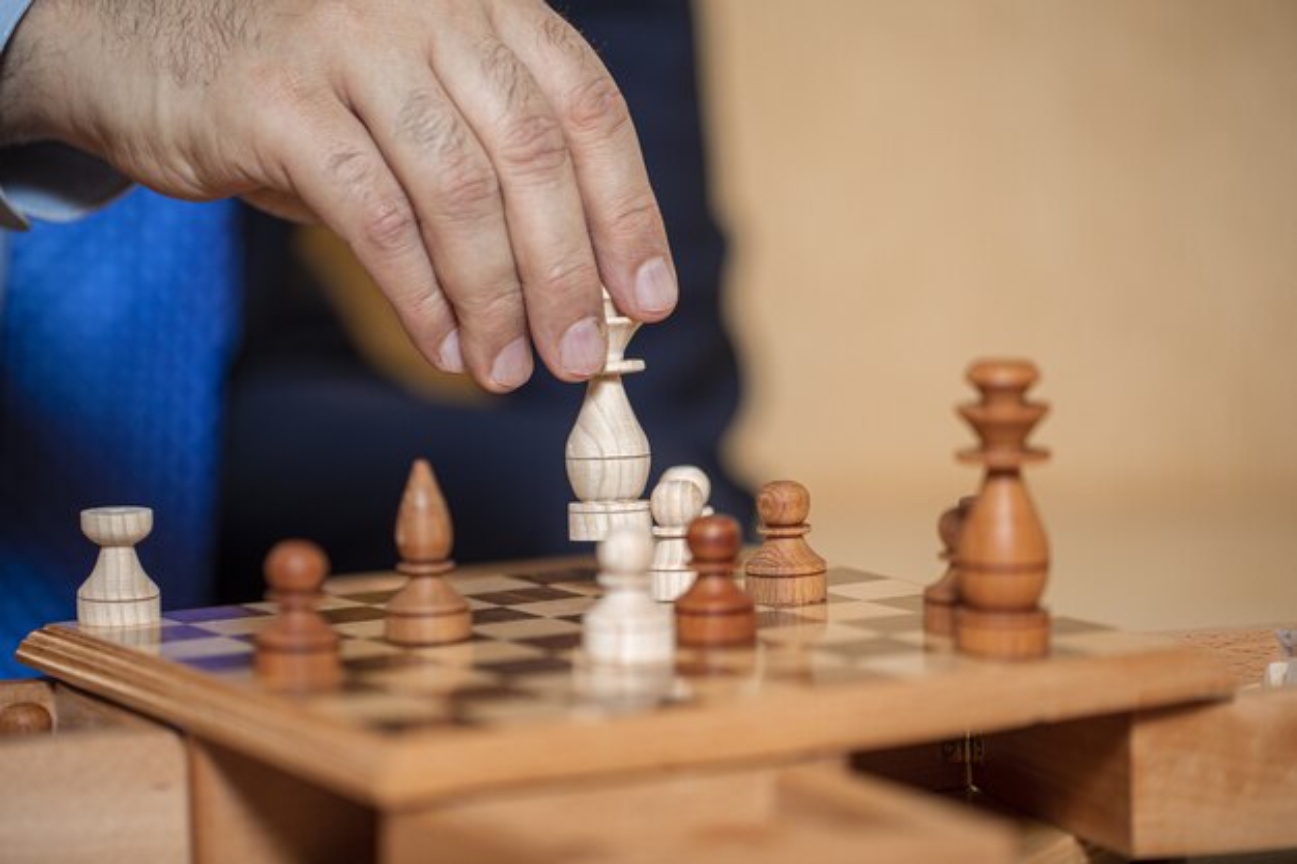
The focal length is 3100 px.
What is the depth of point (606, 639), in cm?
72.8
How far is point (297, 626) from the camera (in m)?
0.726
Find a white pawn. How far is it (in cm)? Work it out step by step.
Pixel: (628, 606)
Endpoints: (622, 527), (630, 664)
Size in pixels = sqrt((630 - 622)**2 + (664 - 527)**2) = 137 px
True size ~ 3.2 cm
Distance from the camera = focal length * true size / size in pixels = 3100 * 3.2 / 137 = 72.4 cm
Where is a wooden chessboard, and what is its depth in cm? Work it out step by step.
Pixel: (599, 709)
Endpoints: (36, 668), (1229, 676)
Size in pixels = sqrt((1229 - 36)**2 + (676 - 668)**2) = 1193 px
True size ~ 27.3 cm
Distance from the camera = focal length * true size / size in pixels = 3100 * 27.3 / 1193 = 70.9 cm
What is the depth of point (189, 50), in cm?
92.6
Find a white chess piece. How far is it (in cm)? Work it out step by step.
Pixel: (608, 446)
Endpoints: (601, 539), (606, 293)
Size in pixels = sqrt((606 - 601)**2 + (539 - 293)**2) = 246 px
True size ~ 7.0 cm
Distance from the camera = focal length * true size / size in pixels = 3100 * 7.0 / 246 = 88.2 cm
